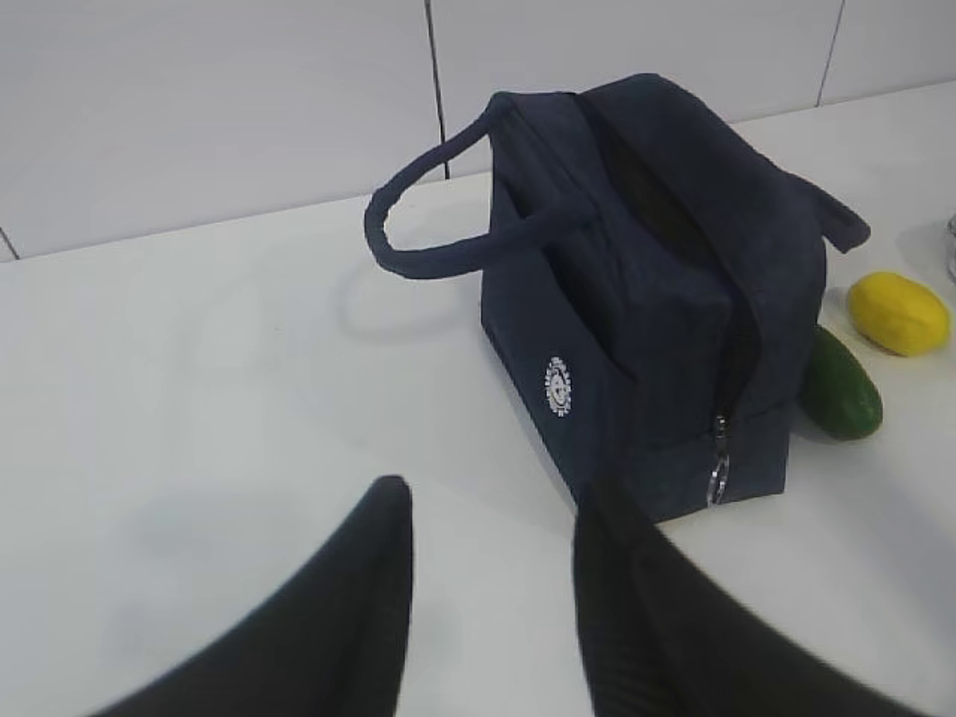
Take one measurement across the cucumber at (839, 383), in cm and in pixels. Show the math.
Actual span ≈ 4.5 cm
Endpoints: (805, 412), (861, 366)
Apparent span = √((861 - 805)² + (412 - 366)²) = 72 px
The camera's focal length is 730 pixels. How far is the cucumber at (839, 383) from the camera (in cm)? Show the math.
Depth = focal length × actual span / apparent span = 730 × 4.5 / 72 = 45.6 cm
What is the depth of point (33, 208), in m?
0.628
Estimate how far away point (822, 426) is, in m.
0.478
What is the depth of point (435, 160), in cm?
43.6
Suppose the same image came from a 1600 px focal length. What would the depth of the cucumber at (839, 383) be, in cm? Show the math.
Depth = focal length × actual span / apparent span = 1600 × 4.5 / 72 = 100.0 cm
